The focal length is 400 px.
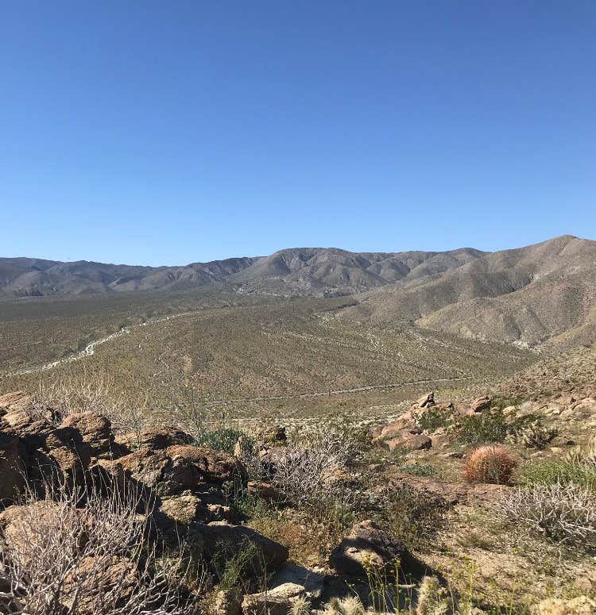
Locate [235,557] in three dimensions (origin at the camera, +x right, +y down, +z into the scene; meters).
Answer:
(-0.59, 2.37, 3.82)

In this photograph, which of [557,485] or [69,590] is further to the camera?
[557,485]

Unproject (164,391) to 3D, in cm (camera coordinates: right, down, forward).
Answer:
(-1027, 650, 3106)

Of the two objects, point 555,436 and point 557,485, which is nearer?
point 557,485

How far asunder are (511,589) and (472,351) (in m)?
48.3

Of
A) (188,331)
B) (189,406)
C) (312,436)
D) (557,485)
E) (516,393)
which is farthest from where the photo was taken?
(188,331)

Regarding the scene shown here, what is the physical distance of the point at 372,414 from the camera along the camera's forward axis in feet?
74.3

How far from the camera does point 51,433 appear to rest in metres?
4.70

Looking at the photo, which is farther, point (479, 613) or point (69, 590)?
point (479, 613)

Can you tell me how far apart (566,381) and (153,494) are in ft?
51.9

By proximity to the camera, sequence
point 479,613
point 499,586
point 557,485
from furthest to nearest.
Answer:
1. point 557,485
2. point 499,586
3. point 479,613

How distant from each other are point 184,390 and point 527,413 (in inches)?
1025

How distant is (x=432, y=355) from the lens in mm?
45594

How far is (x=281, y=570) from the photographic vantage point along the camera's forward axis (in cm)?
409

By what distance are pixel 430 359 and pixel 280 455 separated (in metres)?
39.7

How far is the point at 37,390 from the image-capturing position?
26438 mm

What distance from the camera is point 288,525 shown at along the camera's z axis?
16.9 ft

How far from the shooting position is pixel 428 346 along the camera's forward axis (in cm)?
5078

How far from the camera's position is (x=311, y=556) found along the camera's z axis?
4.54 meters

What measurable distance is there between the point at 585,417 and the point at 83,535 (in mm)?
11498

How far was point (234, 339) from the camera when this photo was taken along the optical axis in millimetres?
51219

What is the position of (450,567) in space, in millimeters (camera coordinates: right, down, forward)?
(1691, 2896, 4473)

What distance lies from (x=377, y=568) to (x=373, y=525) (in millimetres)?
938
